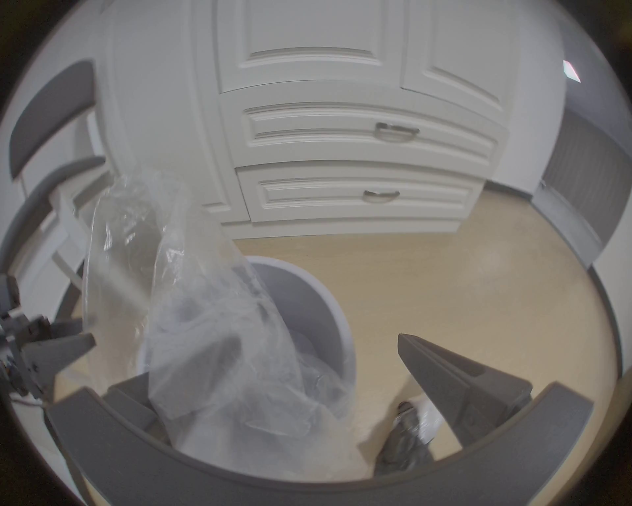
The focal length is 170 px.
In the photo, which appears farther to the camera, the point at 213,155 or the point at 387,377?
the point at 213,155

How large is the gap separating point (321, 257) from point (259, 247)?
0.212 meters

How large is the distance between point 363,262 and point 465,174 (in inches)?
17.14

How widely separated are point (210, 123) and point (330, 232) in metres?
0.473

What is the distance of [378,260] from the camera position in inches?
20.03

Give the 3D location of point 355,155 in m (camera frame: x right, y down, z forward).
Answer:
(0.095, -0.235, 0.373)

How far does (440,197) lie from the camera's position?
46.6 cm

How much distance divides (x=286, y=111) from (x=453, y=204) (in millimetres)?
589

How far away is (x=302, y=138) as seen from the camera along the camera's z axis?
34.4 centimetres

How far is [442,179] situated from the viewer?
0.416 meters

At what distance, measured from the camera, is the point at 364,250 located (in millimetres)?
539

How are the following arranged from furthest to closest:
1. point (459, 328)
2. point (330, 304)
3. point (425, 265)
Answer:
point (425, 265) > point (459, 328) > point (330, 304)

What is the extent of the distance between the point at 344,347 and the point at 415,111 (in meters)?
0.476

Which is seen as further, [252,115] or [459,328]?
[459,328]

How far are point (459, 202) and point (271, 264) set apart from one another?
0.652 meters

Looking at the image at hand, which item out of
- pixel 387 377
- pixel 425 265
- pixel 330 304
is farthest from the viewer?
pixel 425 265

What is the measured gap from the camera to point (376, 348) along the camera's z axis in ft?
1.092

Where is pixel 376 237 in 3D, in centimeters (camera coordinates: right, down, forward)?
(21.2, -5.9, 58.1)

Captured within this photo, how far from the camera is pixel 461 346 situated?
12.10 inches

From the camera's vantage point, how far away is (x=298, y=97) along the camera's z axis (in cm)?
27.5

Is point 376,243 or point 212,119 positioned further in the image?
point 376,243

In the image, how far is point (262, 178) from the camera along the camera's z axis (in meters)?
0.419

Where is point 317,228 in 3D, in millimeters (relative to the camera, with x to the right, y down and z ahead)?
(5, -85, 565)
